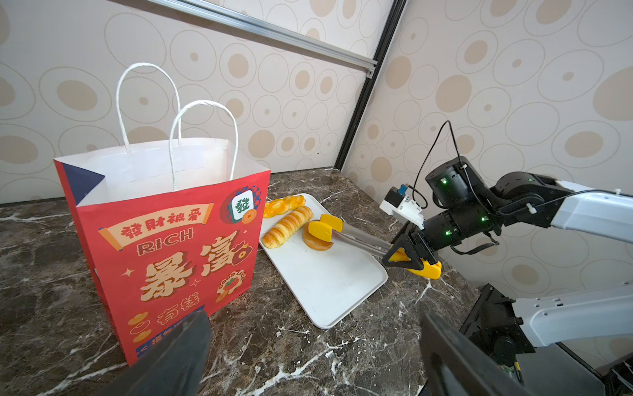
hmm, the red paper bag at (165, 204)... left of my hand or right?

left

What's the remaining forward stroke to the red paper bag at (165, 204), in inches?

5.2

